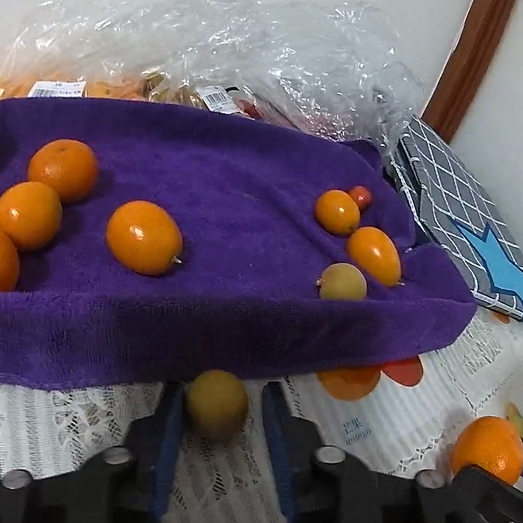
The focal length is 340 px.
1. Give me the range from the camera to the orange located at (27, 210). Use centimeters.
13.1
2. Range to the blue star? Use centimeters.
27.2
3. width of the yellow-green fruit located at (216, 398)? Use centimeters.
2.3
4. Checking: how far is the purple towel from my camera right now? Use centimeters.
23.7
